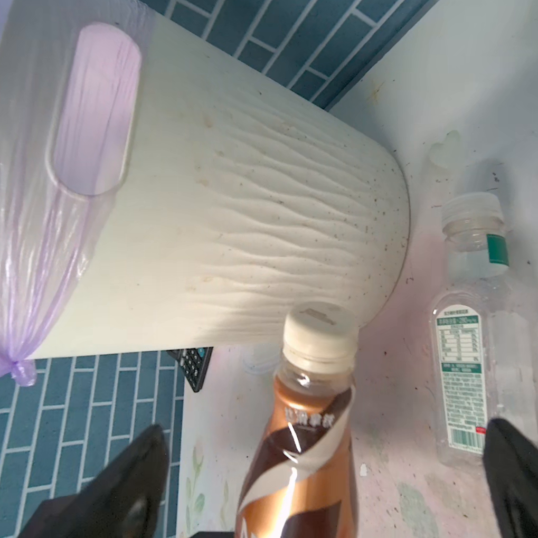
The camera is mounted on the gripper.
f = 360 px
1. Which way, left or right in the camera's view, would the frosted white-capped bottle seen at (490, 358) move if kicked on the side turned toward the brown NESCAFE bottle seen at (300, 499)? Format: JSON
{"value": "right"}
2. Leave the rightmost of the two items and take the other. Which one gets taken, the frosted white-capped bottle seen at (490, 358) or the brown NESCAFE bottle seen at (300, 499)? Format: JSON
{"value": "the brown NESCAFE bottle"}
